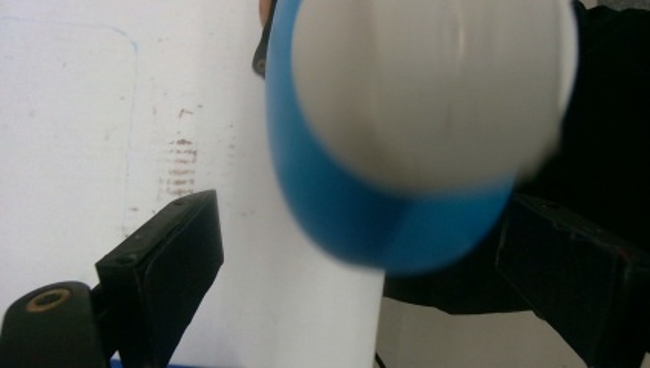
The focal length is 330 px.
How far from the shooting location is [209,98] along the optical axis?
371 millimetres

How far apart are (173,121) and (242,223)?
13.7 centimetres

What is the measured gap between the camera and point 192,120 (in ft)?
1.219

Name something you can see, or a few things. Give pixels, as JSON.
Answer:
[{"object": "blue bottle", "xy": [399, 154]}]

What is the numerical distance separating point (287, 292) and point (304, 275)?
0.027 meters

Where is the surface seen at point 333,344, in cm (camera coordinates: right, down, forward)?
(0.9, 18.2, 37.8)

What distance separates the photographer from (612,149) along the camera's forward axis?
1.196 ft

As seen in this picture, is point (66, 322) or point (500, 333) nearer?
point (66, 322)

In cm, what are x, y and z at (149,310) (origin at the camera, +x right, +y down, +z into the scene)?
(-3.5, 2.5, 6.5)

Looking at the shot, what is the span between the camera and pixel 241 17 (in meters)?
0.367

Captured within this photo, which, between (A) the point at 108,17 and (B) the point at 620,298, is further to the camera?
(A) the point at 108,17

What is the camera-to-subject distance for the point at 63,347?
0.166 feet

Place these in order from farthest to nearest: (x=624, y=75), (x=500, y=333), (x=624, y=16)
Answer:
(x=500, y=333), (x=624, y=16), (x=624, y=75)

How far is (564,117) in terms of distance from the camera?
0.396m

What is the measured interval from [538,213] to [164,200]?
14.82 inches

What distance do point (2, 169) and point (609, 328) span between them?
527mm

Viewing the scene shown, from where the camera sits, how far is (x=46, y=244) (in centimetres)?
37.8

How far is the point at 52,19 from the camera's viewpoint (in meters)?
0.369
